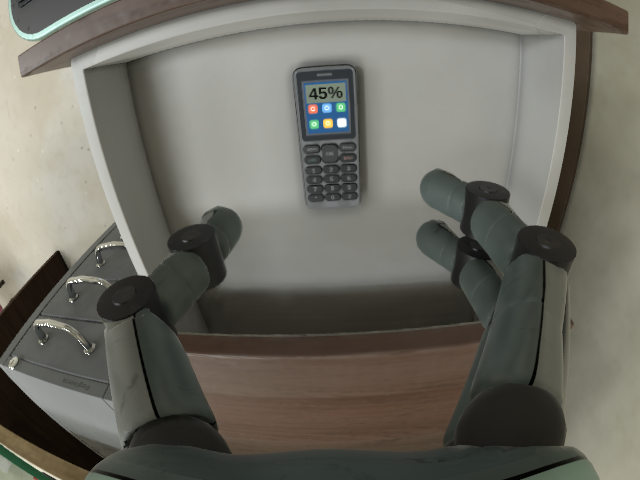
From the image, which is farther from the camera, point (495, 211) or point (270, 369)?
point (270, 369)

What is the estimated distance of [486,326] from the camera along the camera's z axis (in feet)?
0.297

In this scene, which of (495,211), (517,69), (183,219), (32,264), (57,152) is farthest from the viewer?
(32,264)

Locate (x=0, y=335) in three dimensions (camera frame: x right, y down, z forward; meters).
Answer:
(-1.008, 0.301, 0.605)

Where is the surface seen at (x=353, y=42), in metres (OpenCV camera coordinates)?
(0.025, -0.146, 0.203)

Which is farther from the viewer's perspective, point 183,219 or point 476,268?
point 183,219

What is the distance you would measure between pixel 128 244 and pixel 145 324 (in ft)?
0.670

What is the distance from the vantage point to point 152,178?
10.40 inches

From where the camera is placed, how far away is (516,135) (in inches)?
9.11

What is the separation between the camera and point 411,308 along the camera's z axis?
1.128 feet

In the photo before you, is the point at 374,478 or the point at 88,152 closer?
the point at 374,478

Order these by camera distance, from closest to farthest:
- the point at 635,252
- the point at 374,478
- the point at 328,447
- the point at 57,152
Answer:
the point at 374,478 < the point at 328,447 < the point at 635,252 < the point at 57,152

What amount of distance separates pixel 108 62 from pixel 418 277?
1.121 feet

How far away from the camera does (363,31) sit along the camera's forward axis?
19.8 centimetres

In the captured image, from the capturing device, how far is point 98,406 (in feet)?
0.913

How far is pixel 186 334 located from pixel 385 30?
0.953ft

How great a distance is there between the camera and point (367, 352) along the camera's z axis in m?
0.221

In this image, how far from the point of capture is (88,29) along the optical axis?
0.401 ft

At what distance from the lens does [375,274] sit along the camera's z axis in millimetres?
318

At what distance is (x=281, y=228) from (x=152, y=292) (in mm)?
214

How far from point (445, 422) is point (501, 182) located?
258 millimetres

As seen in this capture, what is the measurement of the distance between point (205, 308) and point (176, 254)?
281 mm

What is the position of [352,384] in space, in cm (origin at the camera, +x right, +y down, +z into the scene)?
(2.7, 11.9, 24.2)
